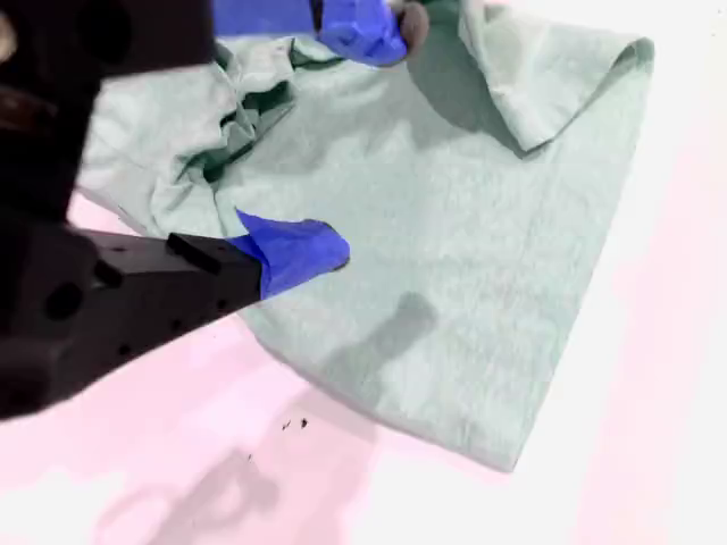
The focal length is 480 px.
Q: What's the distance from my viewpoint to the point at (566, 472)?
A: 142 millimetres
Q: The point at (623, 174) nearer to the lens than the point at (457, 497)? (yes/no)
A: no
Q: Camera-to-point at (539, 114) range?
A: 178 millimetres
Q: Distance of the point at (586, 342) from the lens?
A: 153 millimetres
